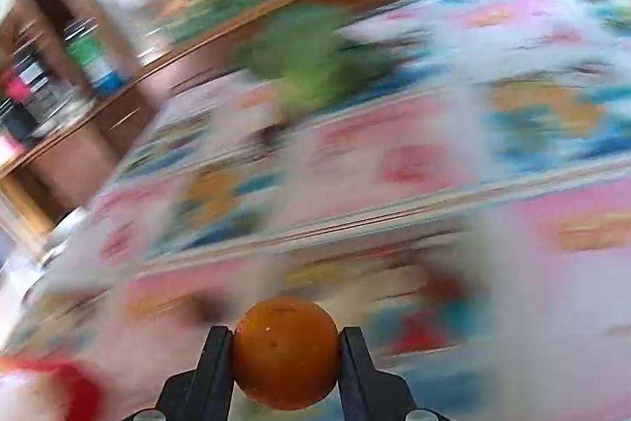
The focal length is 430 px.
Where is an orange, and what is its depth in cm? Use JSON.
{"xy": [284, 342], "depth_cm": 11.0}
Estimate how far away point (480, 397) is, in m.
0.156
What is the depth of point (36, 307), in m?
0.397
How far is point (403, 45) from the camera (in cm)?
42.6
